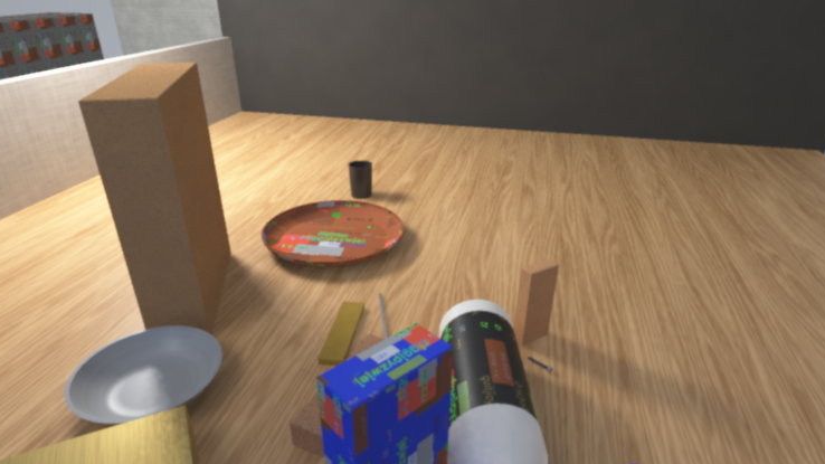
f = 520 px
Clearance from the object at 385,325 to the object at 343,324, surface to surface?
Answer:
1.5 centimeters
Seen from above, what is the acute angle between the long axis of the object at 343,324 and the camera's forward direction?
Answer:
7 degrees
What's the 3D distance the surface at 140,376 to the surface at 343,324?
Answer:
16.8 centimeters
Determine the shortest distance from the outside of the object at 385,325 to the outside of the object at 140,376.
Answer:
13.4 centimeters
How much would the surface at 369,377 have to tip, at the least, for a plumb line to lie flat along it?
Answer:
90 degrees
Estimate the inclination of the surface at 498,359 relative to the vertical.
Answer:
78 degrees
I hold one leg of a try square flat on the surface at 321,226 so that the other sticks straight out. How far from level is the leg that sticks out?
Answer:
90 degrees
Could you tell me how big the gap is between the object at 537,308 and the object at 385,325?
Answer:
11.1 centimeters
